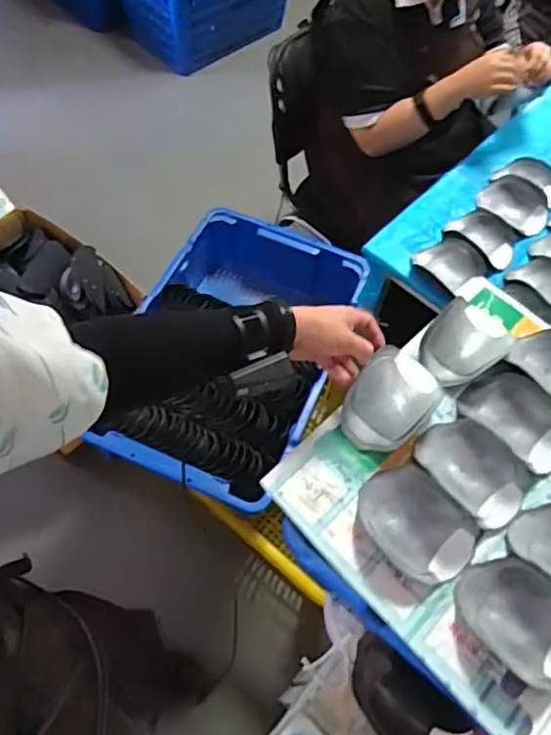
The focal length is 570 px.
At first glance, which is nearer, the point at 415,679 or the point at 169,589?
the point at 415,679

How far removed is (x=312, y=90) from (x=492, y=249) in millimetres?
628

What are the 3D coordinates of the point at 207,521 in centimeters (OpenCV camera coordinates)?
(-19.0, 42.9, 159.8)

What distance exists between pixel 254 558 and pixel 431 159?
1.17 m

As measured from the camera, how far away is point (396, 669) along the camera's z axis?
0.73 metres

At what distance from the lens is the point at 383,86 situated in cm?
131.1

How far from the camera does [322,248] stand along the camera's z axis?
1.40 metres

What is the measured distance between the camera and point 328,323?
2.197 ft

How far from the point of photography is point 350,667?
2.453 ft

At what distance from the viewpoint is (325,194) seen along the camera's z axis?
5.472 feet

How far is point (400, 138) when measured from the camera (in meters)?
1.28

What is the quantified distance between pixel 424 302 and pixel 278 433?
389 millimetres

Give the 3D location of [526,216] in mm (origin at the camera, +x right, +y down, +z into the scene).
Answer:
(518, -312, 1184)

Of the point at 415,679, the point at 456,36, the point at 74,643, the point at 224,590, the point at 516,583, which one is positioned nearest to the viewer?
the point at 74,643

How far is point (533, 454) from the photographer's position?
741 millimetres

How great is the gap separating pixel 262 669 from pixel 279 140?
55.01 inches

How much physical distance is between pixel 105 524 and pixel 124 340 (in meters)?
1.14

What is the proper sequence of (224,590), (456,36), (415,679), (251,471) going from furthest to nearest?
(224,590), (456,36), (251,471), (415,679)

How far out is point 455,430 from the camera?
0.74m

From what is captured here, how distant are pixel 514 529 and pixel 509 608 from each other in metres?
0.09

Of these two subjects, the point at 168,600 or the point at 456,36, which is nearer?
the point at 456,36

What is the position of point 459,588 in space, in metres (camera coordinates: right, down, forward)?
(0.212, 0.254, 0.658)
